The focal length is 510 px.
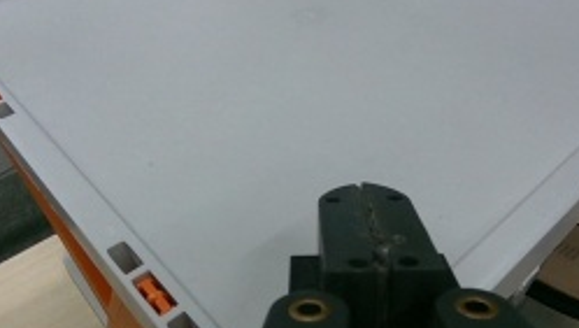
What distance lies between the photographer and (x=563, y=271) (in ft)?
0.680

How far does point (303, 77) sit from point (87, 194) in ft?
0.259

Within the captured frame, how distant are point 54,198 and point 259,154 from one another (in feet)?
0.175

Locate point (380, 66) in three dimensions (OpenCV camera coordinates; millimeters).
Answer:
(32, -34, 176)

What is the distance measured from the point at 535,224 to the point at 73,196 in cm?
10.9

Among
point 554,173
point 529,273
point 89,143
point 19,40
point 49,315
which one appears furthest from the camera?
point 49,315

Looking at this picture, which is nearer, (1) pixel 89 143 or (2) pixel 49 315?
(1) pixel 89 143

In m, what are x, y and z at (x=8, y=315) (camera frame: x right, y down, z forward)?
(-0.172, 0.093, 0.314)

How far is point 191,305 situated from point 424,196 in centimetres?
5.4

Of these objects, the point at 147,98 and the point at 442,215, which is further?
the point at 147,98

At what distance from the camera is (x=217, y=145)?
147 millimetres

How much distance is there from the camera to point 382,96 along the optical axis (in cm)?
16.1

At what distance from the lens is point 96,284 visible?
7.48 inches

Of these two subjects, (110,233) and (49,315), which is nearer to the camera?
(110,233)

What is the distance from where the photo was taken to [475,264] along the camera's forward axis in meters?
0.088

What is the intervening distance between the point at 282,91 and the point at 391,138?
4.2cm

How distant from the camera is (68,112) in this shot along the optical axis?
164 millimetres

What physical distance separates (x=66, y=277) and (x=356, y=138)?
26.4cm

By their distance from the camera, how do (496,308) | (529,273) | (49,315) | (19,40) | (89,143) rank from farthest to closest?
(49,315), (19,40), (89,143), (529,273), (496,308)

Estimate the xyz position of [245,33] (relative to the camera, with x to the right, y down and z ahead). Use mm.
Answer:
(-17, -50, 201)

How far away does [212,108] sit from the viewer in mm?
162

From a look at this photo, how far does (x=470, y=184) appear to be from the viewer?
125 mm

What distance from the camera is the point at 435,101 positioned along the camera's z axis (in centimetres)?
15.7
